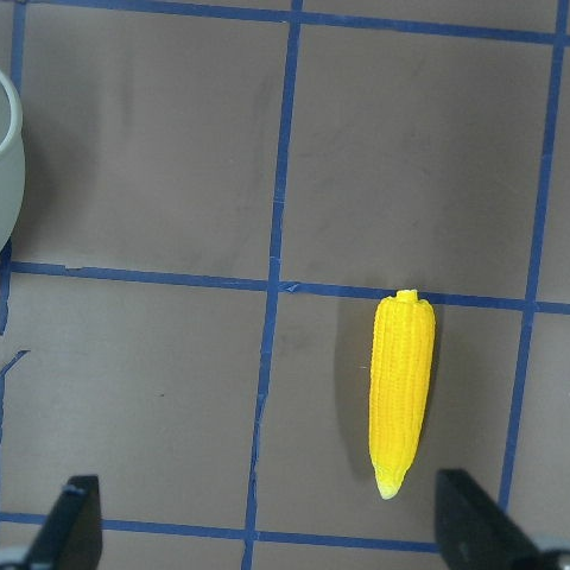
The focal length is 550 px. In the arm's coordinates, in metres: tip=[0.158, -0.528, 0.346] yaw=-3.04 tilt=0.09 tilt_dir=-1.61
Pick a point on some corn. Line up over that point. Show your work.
Corn: at (404, 321)
Where the gripper would land: (236, 343)
Error right in the picture ≈ 0.139 m
Error up in the picture ≈ 0.021 m
Picture right, in the arm's axes = (cos(yaw), sin(yaw)) = (cos(-3.04), sin(-3.04)) = (-0.995, -0.101)
Picture up, in the arm's axes = (-sin(yaw), cos(yaw)) = (0.101, -0.995)
Move = error right × picture right + error up × picture up = 0.139 × (-0.995, -0.101) + 0.021 × (0.101, -0.995) = (-0.136, -0.035) m
New position = tip + move = (0.158, -0.528) + (-0.136, -0.035) = (0.022, -0.563) m
Distance to move = √((-0.136)² + (-0.035)²) = 0.140 m
Lined up to begin with (within 0.02 m)? 0.140 ≥ 0.02, so no
